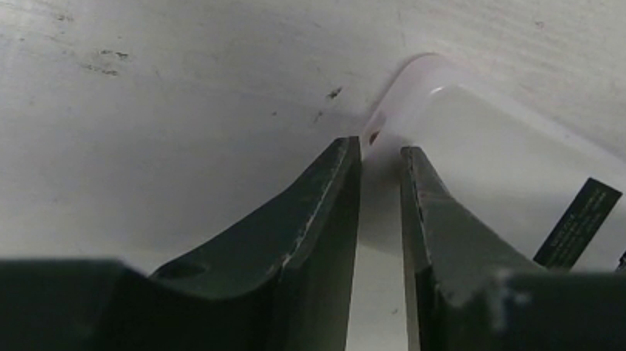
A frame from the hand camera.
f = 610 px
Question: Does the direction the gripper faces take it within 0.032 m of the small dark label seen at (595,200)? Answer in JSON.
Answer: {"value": false}

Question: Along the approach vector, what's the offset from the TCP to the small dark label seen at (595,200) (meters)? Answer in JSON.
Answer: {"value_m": 0.009}

